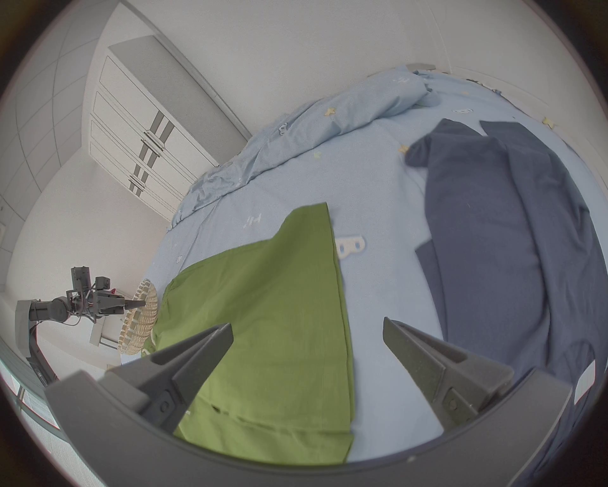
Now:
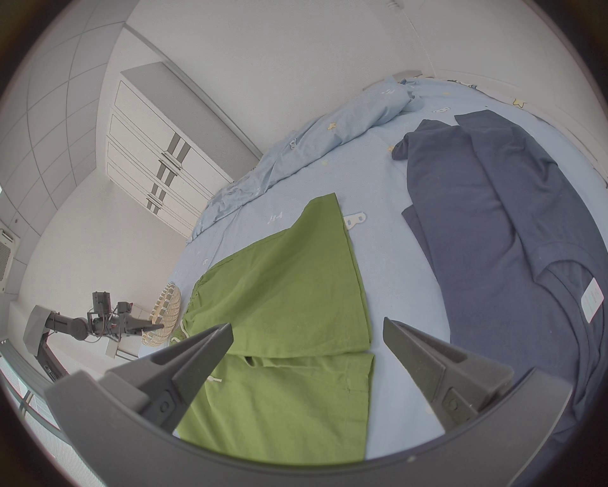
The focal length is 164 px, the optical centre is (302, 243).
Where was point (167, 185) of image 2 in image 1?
[150, 166]
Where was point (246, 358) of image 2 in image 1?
[210, 405]
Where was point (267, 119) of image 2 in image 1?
[260, 99]
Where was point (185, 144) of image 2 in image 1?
[169, 123]
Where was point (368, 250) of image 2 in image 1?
[364, 298]
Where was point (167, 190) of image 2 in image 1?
[149, 171]
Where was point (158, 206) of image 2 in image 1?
[140, 188]
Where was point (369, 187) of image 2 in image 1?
[372, 199]
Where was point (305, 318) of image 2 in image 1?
[274, 382]
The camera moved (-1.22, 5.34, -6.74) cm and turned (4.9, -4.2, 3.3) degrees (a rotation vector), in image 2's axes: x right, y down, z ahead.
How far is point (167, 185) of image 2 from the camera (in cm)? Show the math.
In image 1: (150, 166)
Lens distortion: too large to triangulate
Depth by eye ≈ 136.7 cm
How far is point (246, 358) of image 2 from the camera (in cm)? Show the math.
In image 1: (210, 405)
Lens distortion: too large to triangulate
Depth by eye ≈ 18.9 cm
